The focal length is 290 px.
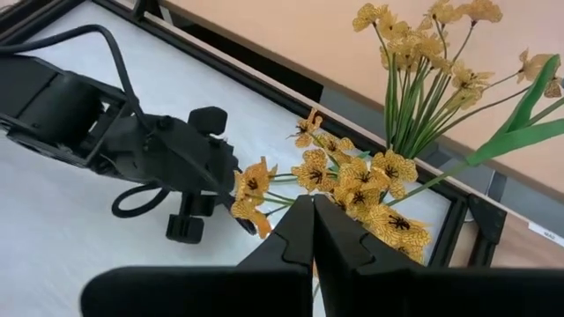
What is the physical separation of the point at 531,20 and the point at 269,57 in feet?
2.07

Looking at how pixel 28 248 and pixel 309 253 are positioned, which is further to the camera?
pixel 28 248

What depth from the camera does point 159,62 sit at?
0.57 m

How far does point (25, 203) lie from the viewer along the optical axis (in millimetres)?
432

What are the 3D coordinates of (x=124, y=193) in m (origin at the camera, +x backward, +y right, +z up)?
(-0.441, -0.250, -0.052)

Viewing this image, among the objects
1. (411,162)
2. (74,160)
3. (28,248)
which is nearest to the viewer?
(411,162)

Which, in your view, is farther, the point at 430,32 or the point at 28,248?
the point at 28,248

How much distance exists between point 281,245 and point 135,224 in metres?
0.44

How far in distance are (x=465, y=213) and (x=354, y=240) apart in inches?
18.47

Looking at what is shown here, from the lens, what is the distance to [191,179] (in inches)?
11.27

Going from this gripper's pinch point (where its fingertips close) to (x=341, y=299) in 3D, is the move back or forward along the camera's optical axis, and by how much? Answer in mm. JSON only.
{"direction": "back", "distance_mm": 41}

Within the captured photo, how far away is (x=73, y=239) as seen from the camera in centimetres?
41.6

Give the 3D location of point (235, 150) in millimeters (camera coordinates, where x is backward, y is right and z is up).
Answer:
(-500, -87, 17)

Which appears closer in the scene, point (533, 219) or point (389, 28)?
point (389, 28)

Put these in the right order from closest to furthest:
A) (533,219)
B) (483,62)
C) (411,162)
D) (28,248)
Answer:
1. (411,162)
2. (28,248)
3. (533,219)
4. (483,62)

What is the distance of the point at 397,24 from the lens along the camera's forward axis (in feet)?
0.91

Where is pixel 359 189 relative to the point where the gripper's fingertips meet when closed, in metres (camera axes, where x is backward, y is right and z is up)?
(-0.087, 0.040, -0.002)

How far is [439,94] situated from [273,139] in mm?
297

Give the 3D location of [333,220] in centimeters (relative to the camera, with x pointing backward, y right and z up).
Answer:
(-8.2, 1.4, -1.7)

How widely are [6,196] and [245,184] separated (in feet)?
1.48

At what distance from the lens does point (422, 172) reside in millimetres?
483

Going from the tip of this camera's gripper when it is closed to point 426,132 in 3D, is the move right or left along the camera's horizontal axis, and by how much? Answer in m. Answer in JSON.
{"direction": "right", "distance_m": 0.135}

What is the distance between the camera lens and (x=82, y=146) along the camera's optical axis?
0.26m

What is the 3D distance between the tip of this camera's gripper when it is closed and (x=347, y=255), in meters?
0.05

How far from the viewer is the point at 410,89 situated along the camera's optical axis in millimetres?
285

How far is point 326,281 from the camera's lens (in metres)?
0.08

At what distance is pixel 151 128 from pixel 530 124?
32.7cm
